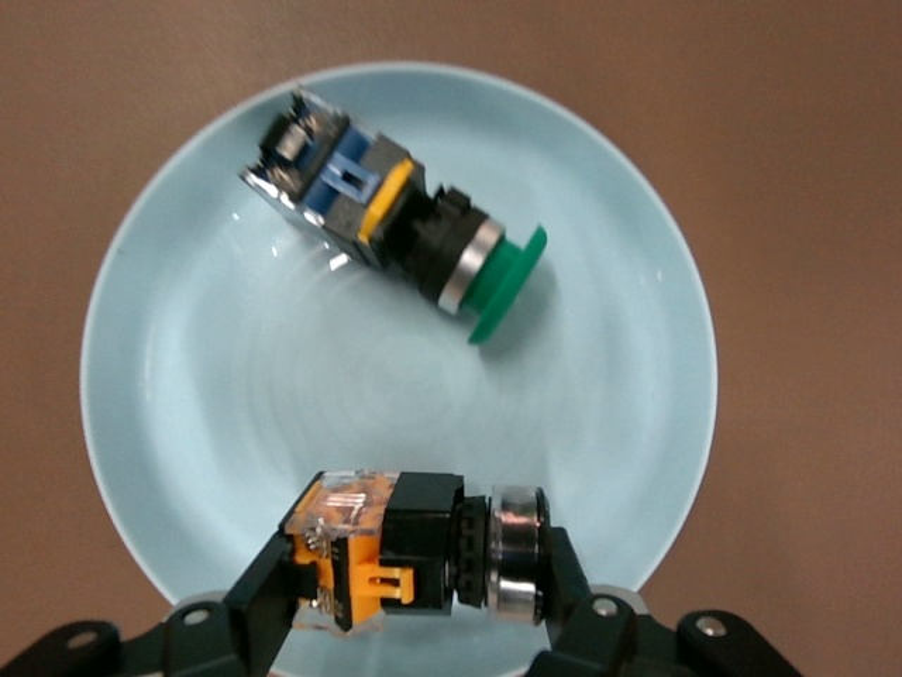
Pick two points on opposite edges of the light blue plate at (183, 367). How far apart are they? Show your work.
True span ≈ 18.1 cm
Opposite edges: (84, 337), (710, 320)
Apparent span = √((710 - 84)² + (337 - 320)²) = 626 px
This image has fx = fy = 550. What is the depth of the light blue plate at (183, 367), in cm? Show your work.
Distance = focal length × true span / apparent span = 550 × 18.1 / 626 = 15.9 cm
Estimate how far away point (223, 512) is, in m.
0.172
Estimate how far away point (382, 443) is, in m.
0.174
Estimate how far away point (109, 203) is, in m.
0.174
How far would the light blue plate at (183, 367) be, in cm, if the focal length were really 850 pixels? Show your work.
Distance = focal length × true span / apparent span = 850 × 18.1 / 626 = 24.6 cm
